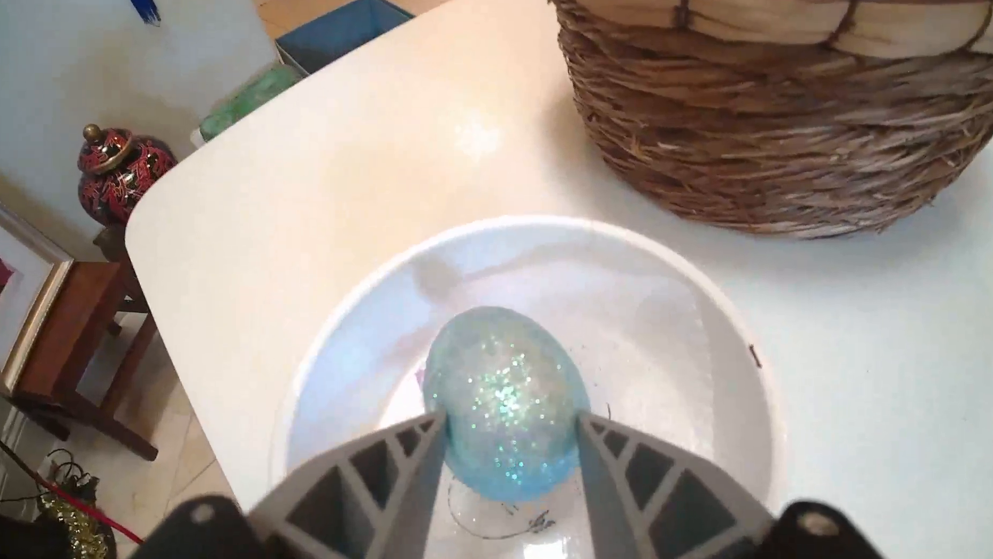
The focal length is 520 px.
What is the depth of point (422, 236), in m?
0.25
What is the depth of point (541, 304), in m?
0.19
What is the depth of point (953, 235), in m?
0.21
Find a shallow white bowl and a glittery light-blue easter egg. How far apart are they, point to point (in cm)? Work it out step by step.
Shallow white bowl: at (703, 339), depth ≈ 15.5 cm
Glittery light-blue easter egg: at (507, 409), depth ≈ 12.2 cm
Gap across the image ≈ 6.0 cm
Depth gap = 15.5 - 12.2 = 3.3 cm
Distance = sqrt(gap across the image^2 + depth gap^2) = sqrt(6.0^2 + 3.3^2) = 6.8 cm
